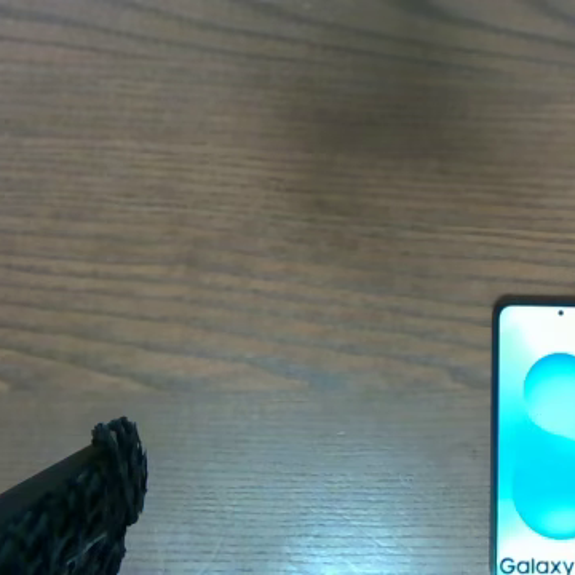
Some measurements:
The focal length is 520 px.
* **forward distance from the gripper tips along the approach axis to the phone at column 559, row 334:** 17.9 cm
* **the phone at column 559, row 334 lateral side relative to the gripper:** right
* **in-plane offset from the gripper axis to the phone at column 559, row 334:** 10.9 cm to the right and 7.9 cm down
